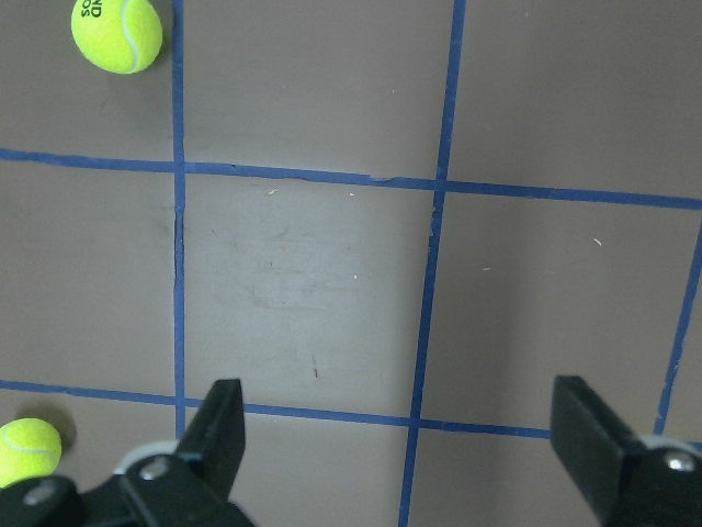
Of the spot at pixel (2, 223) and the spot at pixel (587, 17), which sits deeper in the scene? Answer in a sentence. The spot at pixel (2, 223) is further.
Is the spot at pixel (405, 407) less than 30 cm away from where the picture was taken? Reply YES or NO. NO
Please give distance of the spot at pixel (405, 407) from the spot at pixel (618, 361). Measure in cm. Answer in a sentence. It's about 20.9 cm.
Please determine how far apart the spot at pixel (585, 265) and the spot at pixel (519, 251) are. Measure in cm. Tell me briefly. Close to 6.2 cm.
